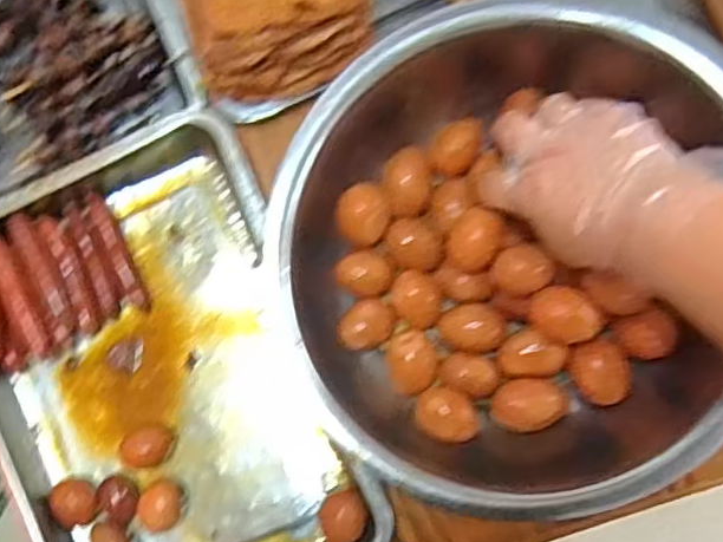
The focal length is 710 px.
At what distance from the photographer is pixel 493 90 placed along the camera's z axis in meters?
0.649

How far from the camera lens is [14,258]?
586 mm

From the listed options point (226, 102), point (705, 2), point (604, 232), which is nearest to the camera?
point (604, 232)

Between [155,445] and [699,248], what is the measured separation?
420 millimetres

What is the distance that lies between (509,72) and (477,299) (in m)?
0.182

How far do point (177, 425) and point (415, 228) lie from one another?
0.261 meters

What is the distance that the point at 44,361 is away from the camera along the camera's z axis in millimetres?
593

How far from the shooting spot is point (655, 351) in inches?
22.43

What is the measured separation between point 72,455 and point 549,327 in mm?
422

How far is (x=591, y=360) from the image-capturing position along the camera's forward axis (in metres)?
0.573

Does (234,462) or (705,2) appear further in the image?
(705,2)

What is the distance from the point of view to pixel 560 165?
493 mm

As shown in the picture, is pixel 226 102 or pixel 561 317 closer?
pixel 561 317

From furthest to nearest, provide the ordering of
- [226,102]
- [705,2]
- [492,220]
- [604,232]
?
[705,2]
[226,102]
[492,220]
[604,232]

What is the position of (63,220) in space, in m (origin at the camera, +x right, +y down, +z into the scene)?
(-0.259, -0.044, 0.599)

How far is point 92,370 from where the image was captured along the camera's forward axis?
0.600 m

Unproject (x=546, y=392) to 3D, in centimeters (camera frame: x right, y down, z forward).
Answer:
(14.0, 9.8, 56.8)

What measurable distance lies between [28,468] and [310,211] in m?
0.341

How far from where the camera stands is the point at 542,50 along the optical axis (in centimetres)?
60.5

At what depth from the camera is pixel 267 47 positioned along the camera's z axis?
566mm

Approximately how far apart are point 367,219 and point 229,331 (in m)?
0.151

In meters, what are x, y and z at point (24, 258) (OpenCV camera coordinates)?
(-0.292, -0.012, 0.587)
